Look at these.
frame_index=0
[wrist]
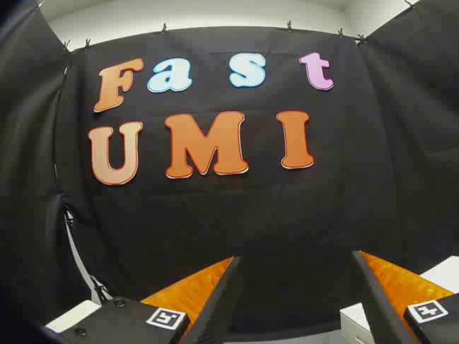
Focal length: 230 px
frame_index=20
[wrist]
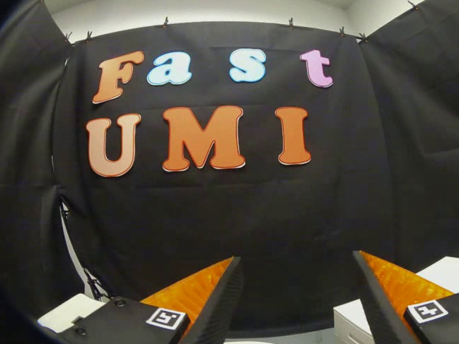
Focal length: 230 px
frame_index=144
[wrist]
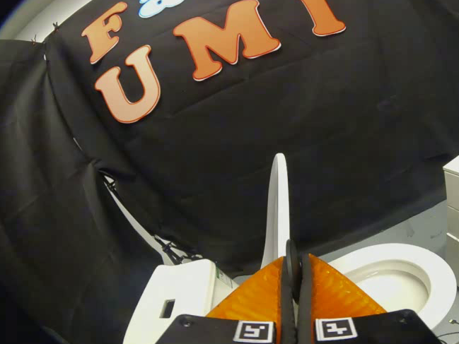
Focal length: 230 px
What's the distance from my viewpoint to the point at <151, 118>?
About 104.3cm.
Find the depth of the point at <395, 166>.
About 98.4cm.
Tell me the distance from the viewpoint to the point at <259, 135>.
About 101.2cm.
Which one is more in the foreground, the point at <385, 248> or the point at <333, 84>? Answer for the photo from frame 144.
The point at <385, 248>.
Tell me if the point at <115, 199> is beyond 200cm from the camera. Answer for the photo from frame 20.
No.
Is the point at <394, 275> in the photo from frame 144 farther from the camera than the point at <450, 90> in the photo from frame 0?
No.
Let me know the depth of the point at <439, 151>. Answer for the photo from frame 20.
About 80.8cm.
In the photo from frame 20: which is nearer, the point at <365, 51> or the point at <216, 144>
The point at <216, 144>.
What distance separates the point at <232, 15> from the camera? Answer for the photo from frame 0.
About 207.3cm.
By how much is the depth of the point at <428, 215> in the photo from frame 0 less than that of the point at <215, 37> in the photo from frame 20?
38.6cm.
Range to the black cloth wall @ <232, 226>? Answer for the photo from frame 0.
About 110.4cm.
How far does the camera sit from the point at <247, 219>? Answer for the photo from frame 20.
About 111.0cm.
